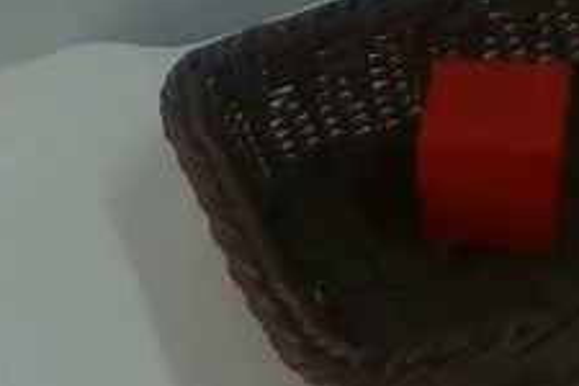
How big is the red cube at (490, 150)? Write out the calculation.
Actual span: about 6.6 cm
Opposite edges: (483, 242), (498, 62)
Span in pixels = sqrt((498 - 483)^2 + (242 - 62)^2) = 181 px
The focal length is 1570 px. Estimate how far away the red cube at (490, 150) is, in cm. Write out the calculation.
Distance = focal length * actual span / span in pixels = 1570 * 6.6 / 181 = 57.2 cm
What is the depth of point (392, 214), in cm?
61.3
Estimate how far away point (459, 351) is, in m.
0.49
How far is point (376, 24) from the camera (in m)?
0.62
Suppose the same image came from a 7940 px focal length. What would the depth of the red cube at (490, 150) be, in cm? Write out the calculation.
Distance = focal length * actual span / span in pixels = 7940 * 6.6 / 181 = 289.5 cm
